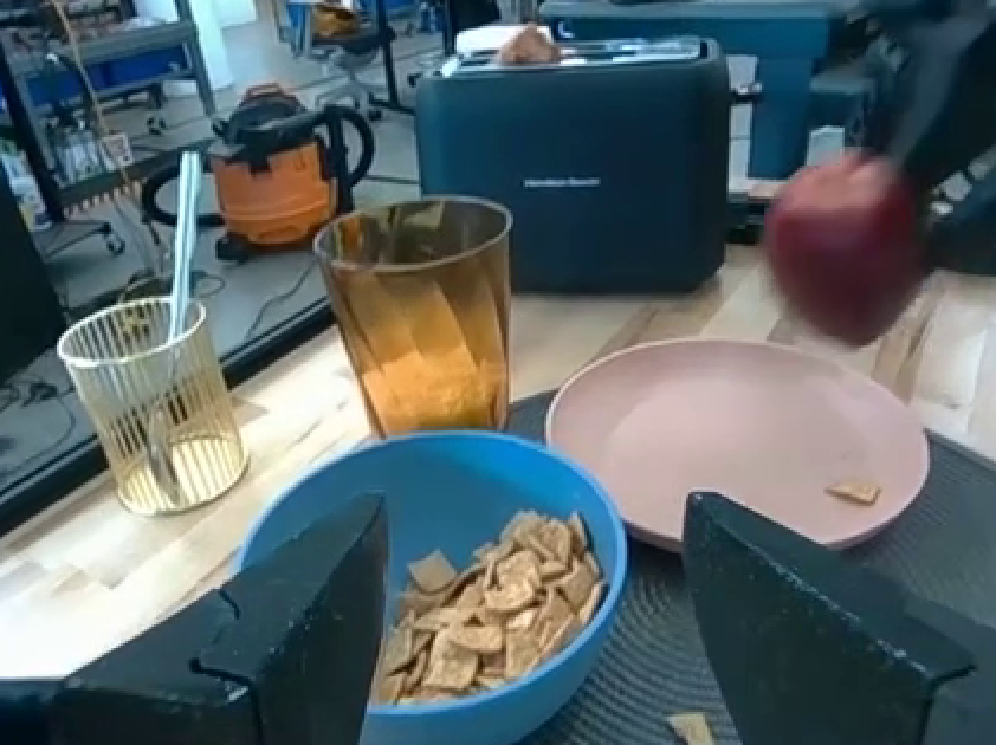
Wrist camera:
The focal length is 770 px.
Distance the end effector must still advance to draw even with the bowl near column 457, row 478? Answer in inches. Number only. 9.0
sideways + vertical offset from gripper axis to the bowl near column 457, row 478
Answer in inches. 0.6 to the left and 4.2 down
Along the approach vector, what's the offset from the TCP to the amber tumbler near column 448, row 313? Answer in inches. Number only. 8.9
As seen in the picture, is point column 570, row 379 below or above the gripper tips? Above.
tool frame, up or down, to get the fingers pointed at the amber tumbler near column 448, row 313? down
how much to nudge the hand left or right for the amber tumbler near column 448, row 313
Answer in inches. 0.8 to the left
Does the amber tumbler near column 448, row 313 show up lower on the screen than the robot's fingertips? Nope.
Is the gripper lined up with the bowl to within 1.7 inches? Nope.
